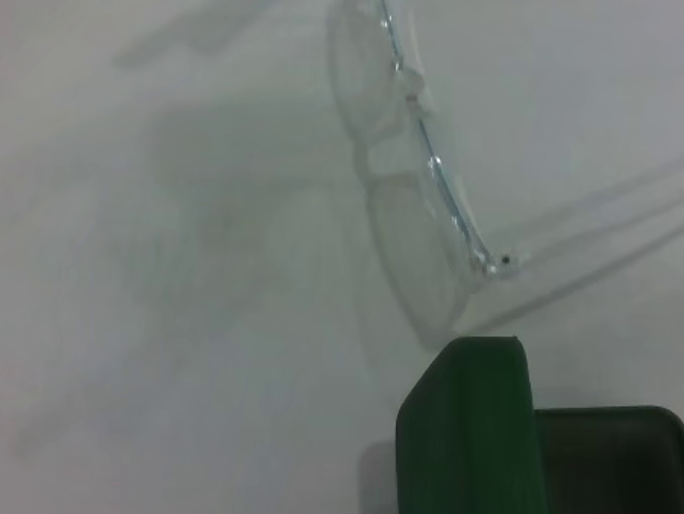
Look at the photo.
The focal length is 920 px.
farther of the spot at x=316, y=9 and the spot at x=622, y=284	The spot at x=316, y=9
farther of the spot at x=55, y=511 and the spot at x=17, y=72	The spot at x=17, y=72
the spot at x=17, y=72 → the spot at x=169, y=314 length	12.9 centimeters
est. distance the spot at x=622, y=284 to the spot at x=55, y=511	19.9 centimeters
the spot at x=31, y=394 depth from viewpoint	31.5 centimeters
